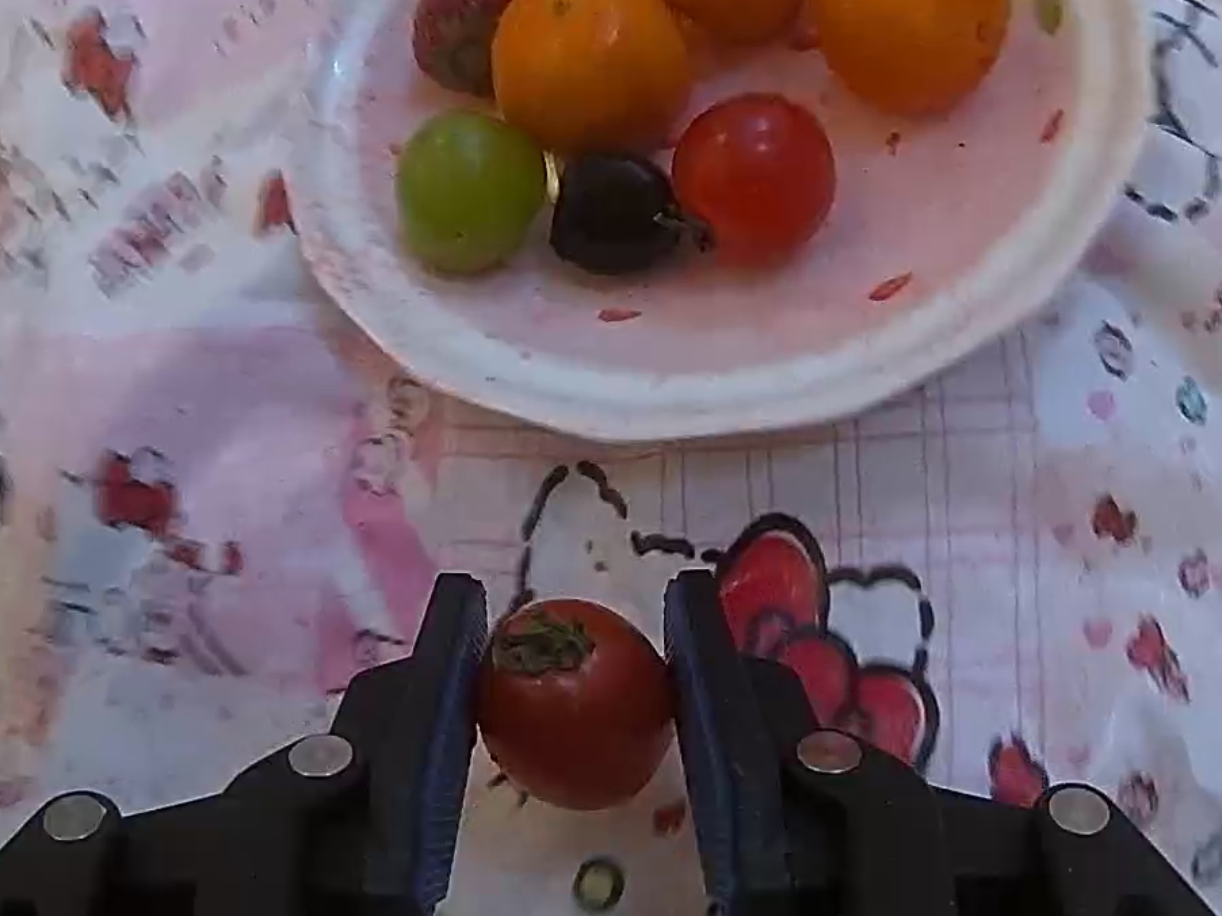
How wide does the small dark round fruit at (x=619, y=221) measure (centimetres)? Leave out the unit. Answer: 2.6
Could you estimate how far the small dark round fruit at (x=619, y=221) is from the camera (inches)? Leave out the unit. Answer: 6.4
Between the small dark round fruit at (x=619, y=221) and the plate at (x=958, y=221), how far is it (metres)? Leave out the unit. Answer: 0.067
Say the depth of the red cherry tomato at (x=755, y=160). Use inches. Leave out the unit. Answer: 5.8
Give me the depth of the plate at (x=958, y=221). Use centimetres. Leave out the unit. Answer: 14.7
